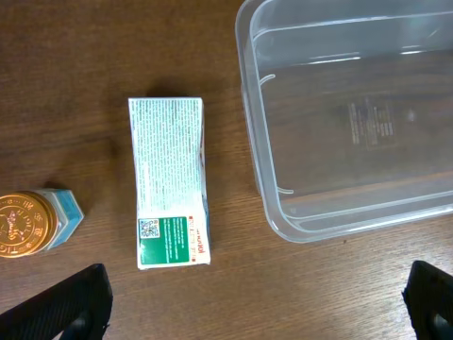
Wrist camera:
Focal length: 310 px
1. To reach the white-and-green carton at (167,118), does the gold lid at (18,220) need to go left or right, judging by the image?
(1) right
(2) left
1
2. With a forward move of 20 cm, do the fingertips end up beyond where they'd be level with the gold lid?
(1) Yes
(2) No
1
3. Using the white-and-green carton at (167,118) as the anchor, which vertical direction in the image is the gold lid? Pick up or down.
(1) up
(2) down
2
